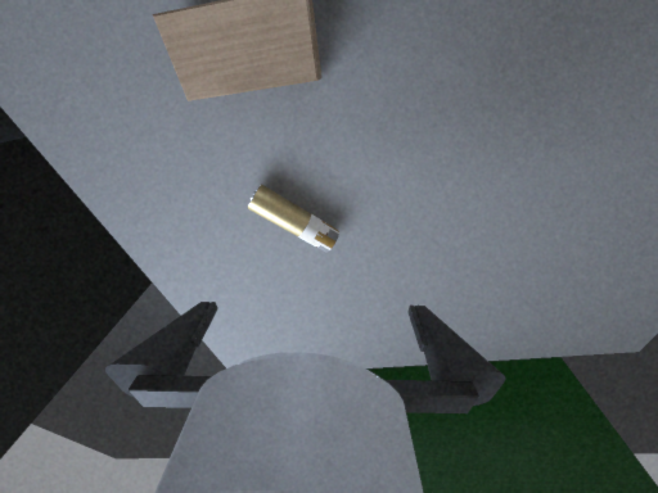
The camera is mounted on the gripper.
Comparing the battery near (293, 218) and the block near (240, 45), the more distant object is the battery.
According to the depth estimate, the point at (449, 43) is 13.4 cm from the camera.
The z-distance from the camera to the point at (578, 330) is 27.7 cm.
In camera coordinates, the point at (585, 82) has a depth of 14.2 cm.
